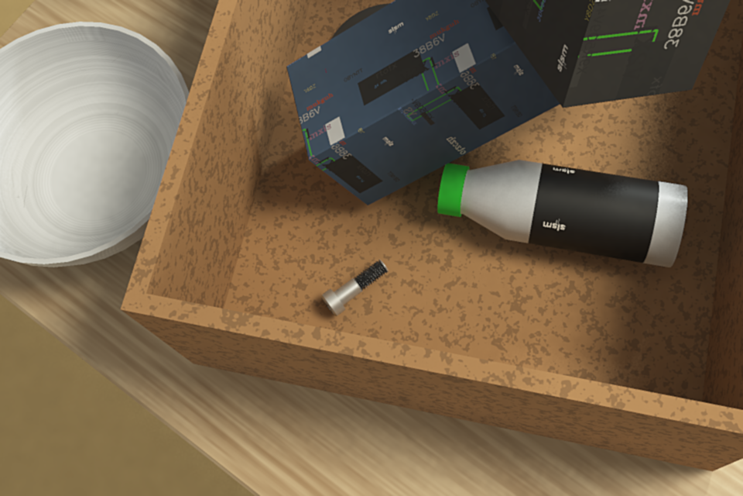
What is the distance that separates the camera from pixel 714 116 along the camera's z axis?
0.561m

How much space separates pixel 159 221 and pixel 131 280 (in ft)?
0.104

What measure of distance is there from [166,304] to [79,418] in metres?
1.102

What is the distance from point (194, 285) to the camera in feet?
1.631

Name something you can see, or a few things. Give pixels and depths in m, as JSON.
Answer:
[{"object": "bottle", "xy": [570, 208], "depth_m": 0.503}]

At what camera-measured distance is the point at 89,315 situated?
564 millimetres

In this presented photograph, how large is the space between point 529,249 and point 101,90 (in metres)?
0.295

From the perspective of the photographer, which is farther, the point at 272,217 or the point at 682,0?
the point at 272,217

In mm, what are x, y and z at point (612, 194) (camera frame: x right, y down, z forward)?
(132, -29, 501)

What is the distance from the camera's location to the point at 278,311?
54.8 centimetres

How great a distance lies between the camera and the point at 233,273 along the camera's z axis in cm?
55.9

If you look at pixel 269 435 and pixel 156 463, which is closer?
pixel 269 435

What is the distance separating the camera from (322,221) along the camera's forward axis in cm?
56.5

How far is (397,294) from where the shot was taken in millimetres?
544

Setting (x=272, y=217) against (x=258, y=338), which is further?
(x=272, y=217)

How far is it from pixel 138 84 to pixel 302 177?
123 millimetres

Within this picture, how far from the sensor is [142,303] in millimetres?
434

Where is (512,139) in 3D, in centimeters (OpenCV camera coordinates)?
(8.8, -6.8, 57.0)
